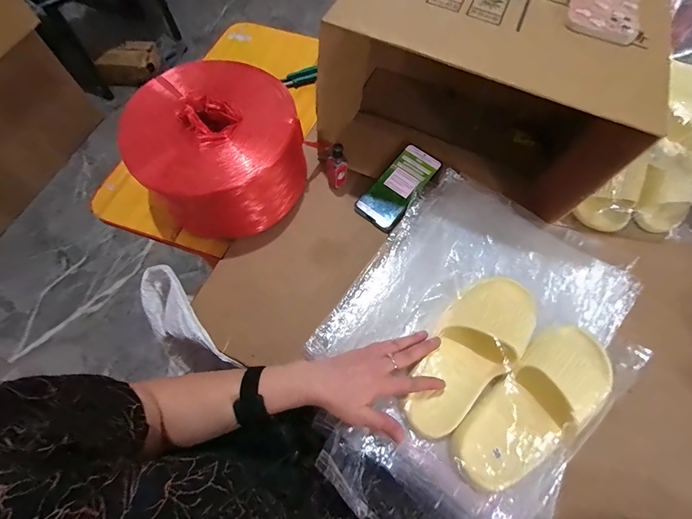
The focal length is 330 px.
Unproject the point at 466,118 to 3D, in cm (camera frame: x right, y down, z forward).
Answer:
(21.7, -25.4, 59.7)

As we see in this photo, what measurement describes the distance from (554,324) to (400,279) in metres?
0.23

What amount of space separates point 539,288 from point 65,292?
5.030ft

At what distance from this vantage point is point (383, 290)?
0.49 m

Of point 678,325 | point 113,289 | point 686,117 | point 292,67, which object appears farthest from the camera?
point 113,289

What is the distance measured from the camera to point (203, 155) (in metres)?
0.47

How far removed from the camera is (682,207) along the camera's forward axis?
1.778 ft

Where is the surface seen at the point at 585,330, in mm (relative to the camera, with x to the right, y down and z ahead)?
(338, 101, 467)

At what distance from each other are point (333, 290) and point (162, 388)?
0.26 m

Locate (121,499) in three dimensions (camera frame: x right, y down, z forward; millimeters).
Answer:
(-138, 147, 203)

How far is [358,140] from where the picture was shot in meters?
0.61

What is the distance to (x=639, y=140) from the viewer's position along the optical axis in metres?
0.37

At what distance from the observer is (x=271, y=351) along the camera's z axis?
48.0 centimetres

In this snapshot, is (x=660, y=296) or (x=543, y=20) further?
(x=660, y=296)

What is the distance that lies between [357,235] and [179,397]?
13.20 inches

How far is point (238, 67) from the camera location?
0.54 metres

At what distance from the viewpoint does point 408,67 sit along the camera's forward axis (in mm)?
580

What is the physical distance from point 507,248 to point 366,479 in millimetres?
389

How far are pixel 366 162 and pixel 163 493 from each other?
1.729 feet

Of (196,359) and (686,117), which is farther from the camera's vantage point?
(196,359)

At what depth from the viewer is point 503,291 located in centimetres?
46.9

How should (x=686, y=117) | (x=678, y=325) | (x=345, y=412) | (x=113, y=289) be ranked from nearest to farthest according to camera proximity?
(x=345, y=412) < (x=686, y=117) < (x=678, y=325) < (x=113, y=289)

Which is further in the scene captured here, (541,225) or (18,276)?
(18,276)
